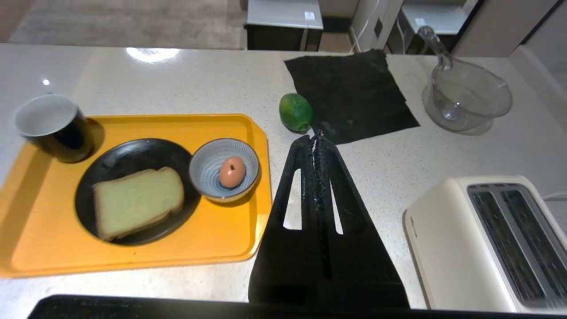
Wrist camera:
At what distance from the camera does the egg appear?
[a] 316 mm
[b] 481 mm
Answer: b
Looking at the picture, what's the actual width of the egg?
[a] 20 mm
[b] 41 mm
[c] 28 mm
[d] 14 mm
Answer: b
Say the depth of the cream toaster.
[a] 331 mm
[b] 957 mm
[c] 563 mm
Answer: a
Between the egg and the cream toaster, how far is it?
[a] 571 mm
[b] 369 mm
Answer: b
